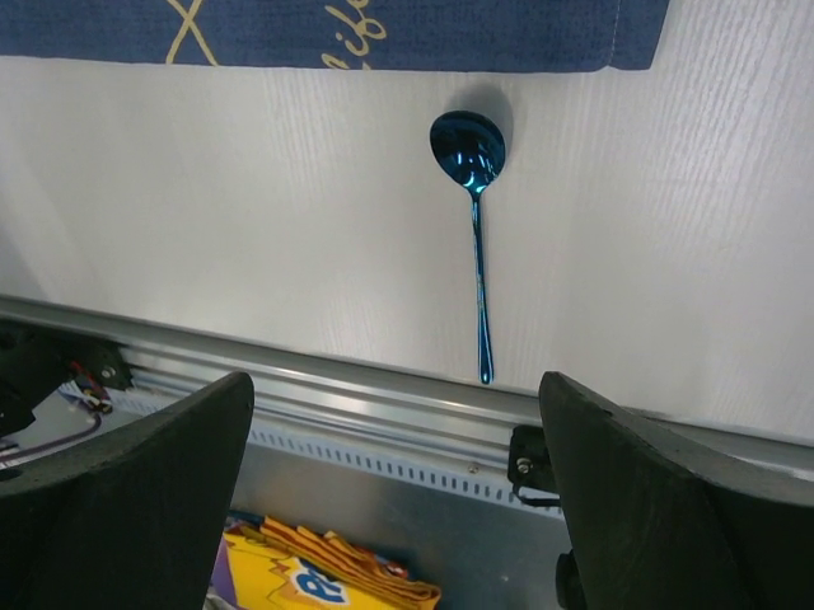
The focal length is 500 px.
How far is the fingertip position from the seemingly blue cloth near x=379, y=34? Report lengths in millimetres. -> Approx. 185 millimetres.
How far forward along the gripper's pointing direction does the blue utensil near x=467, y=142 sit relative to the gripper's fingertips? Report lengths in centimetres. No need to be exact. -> Approx. 14 centimetres.
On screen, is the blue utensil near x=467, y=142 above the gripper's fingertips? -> Yes.
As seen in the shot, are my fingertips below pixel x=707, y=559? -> No.
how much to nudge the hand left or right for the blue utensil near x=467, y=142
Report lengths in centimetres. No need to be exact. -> 3 centimetres right.
